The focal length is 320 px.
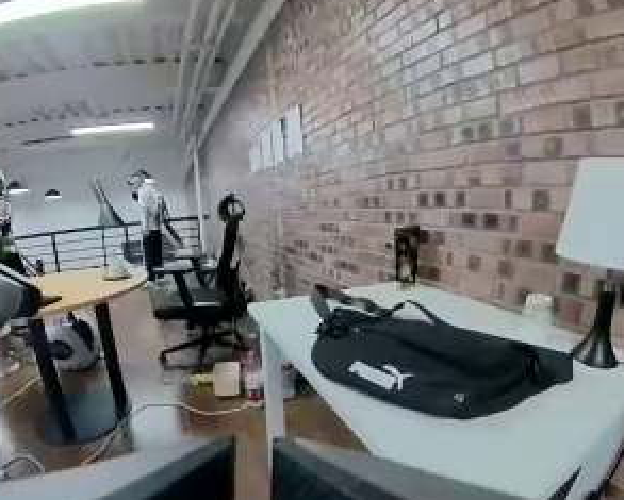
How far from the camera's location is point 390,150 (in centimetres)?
120.7

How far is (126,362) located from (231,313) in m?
0.900

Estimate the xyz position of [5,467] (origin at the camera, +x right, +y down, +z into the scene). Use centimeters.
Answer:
(-141.6, 101.7, 88.6)

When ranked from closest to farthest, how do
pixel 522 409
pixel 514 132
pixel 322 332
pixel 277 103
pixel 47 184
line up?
pixel 522 409 < pixel 322 332 < pixel 514 132 < pixel 277 103 < pixel 47 184

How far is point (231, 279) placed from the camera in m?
2.038

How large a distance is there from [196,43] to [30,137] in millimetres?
3247

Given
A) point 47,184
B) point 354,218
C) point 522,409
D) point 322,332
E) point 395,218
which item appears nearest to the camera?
point 522,409

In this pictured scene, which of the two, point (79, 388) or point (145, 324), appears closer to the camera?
point (79, 388)

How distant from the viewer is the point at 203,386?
69.55 inches

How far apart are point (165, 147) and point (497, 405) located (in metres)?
5.037

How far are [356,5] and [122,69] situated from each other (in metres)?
3.595

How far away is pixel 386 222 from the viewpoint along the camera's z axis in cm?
127.2

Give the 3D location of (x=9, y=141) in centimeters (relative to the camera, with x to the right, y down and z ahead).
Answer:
(-446.2, -180.8, 350.2)

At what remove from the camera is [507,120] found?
76.9 centimetres

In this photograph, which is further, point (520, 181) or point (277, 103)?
point (277, 103)

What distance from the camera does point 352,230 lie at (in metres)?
1.501

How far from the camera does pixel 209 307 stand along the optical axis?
1902 millimetres

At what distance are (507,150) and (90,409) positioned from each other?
7.153 ft

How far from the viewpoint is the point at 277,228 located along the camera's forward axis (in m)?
2.403

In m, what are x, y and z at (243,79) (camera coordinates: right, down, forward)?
(-0.606, -1.646, 2.882)

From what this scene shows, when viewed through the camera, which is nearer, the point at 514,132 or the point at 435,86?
the point at 514,132

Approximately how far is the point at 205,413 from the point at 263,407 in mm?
313

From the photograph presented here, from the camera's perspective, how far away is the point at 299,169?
6.484 feet
